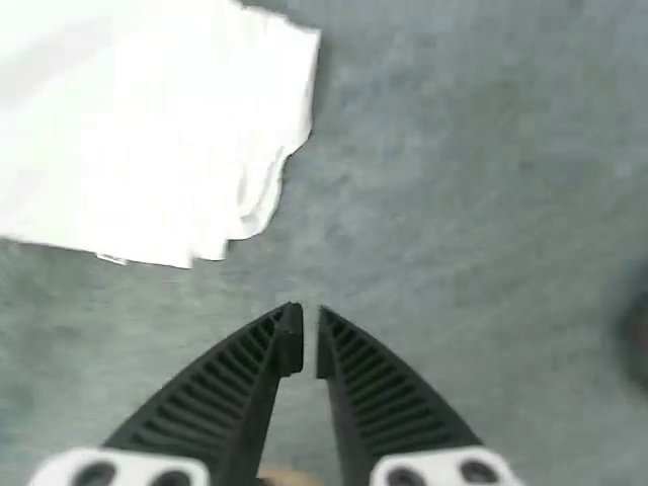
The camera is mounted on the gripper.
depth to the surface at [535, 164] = 25 centimeters.
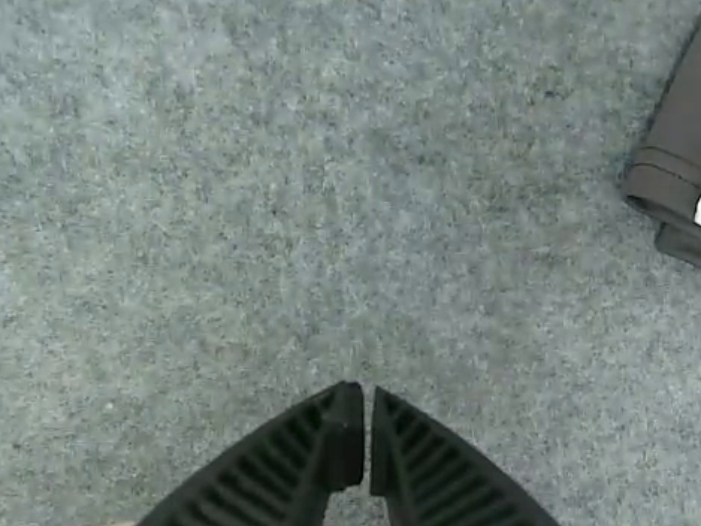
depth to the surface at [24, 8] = 24 centimeters.
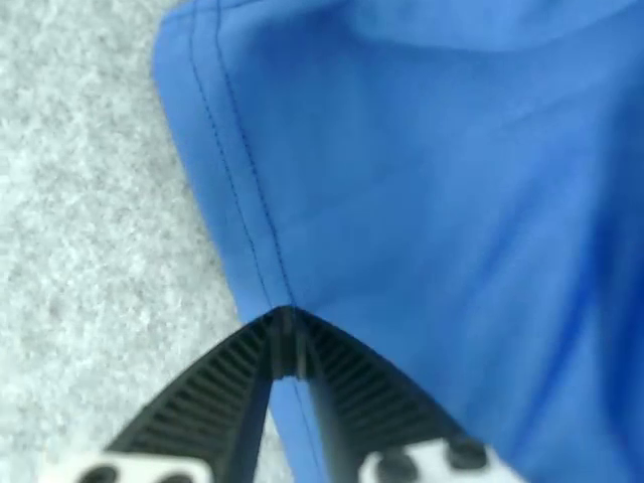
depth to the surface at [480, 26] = 12 centimeters.
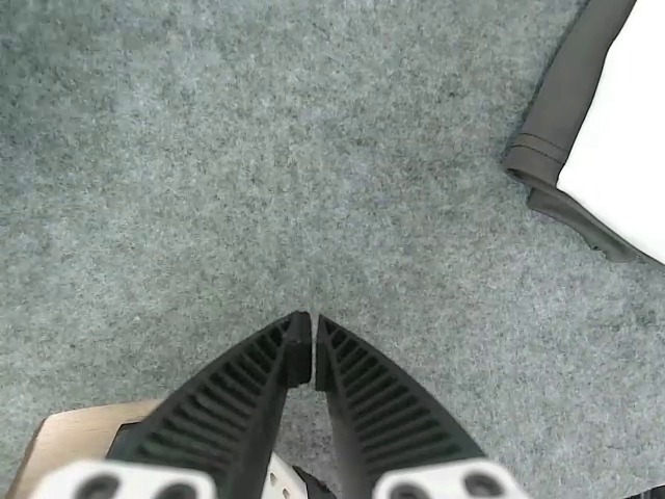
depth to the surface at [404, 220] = 25 centimeters.
